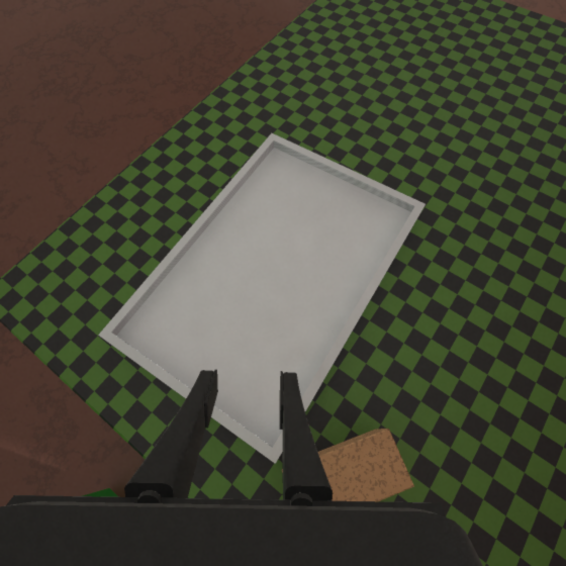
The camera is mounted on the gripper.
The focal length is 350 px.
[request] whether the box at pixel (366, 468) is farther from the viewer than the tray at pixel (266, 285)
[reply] No.
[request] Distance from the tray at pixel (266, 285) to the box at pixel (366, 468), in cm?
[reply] Around 16.9 centimeters.
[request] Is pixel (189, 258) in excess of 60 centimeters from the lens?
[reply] No.
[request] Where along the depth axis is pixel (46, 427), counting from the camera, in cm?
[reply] The camera is 101.8 centimeters from pixel (46, 427).
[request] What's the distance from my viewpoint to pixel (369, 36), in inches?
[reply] Around 18.5 inches.
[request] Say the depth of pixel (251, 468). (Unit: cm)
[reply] That's 27.0 centimeters.
